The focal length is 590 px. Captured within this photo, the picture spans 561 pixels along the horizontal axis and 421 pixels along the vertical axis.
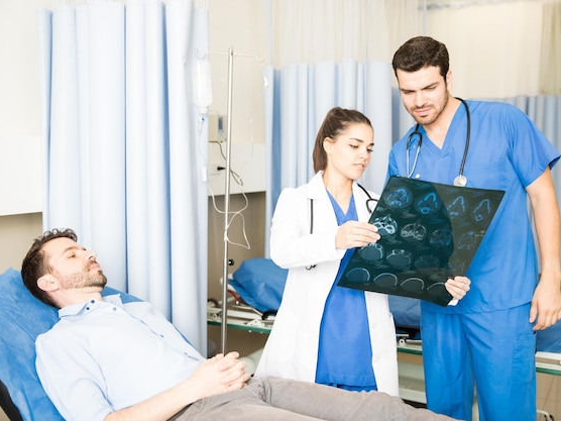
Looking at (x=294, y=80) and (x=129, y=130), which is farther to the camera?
(x=294, y=80)

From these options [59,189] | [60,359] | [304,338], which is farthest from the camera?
[59,189]

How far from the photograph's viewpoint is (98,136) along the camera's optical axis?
208cm

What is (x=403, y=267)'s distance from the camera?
5.54 ft

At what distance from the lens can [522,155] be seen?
5.65 feet

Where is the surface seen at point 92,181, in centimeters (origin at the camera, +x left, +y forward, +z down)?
(67, 212, -10)

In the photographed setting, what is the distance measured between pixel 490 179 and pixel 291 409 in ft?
2.89

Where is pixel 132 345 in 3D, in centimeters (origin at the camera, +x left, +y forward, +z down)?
(40, 161, 37)

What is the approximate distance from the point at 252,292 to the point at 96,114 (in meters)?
1.19

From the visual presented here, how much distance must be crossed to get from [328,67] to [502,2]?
241cm

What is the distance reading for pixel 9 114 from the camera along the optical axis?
89.4 inches

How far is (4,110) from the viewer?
7.39 feet

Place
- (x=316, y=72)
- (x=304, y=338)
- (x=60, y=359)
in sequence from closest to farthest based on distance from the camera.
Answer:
1. (x=60, y=359)
2. (x=304, y=338)
3. (x=316, y=72)

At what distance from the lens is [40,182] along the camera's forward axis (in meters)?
2.29

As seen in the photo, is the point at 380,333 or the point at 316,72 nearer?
the point at 380,333

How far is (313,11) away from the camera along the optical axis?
9.89 feet

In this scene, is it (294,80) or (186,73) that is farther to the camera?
(294,80)

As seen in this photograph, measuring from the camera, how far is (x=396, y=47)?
3049 mm

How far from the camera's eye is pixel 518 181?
1759 mm

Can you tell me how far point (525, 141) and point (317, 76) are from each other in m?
1.45

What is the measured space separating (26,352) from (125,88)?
3.16 ft

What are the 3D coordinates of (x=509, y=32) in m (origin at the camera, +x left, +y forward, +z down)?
(-1.89, 4.86, -1.47)

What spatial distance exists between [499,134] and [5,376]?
60.2 inches
